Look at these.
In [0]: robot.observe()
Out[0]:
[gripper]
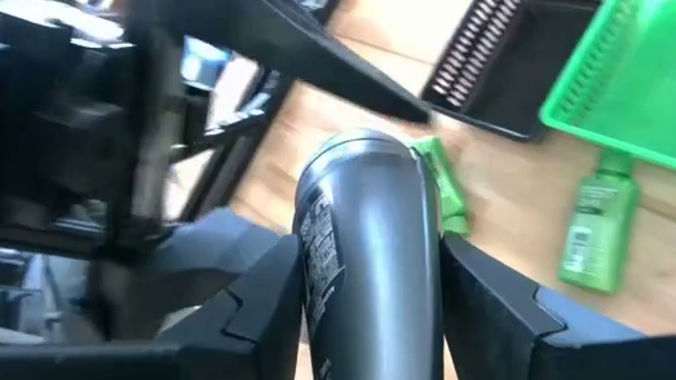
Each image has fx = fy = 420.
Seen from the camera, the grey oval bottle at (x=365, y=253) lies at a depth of 86 millimeters.
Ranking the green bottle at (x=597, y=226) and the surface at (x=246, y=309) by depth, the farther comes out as the green bottle at (x=597, y=226).
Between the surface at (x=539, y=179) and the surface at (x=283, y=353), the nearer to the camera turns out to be the surface at (x=283, y=353).
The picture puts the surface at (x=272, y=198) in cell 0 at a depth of 547 millimeters.
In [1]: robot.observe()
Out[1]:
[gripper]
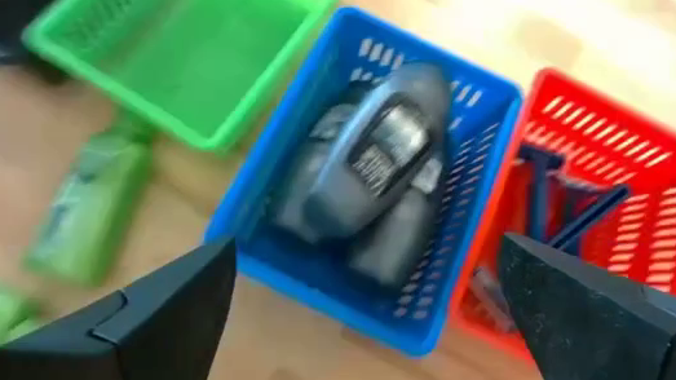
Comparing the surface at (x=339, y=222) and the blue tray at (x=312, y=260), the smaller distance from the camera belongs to the surface at (x=339, y=222).
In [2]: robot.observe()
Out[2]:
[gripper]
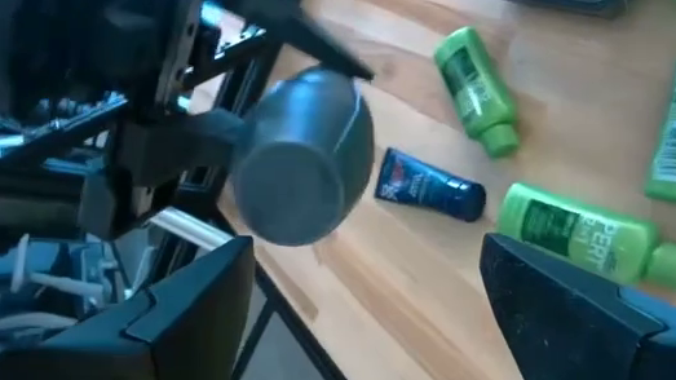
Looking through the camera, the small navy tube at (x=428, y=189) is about 312 millimeters away.
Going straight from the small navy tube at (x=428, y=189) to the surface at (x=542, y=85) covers 104 millimeters.
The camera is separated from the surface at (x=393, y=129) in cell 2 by 372 millimeters.
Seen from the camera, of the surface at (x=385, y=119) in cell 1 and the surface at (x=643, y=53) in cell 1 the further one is the surface at (x=643, y=53) in cell 1.
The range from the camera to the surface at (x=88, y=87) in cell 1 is 260 millimeters.
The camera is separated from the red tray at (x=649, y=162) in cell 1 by 245 millimeters.
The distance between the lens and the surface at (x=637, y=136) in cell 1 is 236 millimeters.
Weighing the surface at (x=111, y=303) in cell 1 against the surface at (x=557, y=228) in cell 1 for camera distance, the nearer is the surface at (x=111, y=303) in cell 1.
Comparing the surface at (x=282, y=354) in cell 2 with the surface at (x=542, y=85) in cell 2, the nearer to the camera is the surface at (x=542, y=85) in cell 2.
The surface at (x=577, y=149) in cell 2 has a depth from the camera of 263 millimeters.
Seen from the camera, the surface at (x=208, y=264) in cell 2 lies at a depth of 86 millimeters.
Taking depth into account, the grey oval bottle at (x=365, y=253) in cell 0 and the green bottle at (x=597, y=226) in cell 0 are 263 millimeters apart.
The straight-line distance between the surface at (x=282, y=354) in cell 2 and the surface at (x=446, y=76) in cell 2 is 1532 millimeters.
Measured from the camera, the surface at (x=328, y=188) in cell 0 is 96 millimeters away.
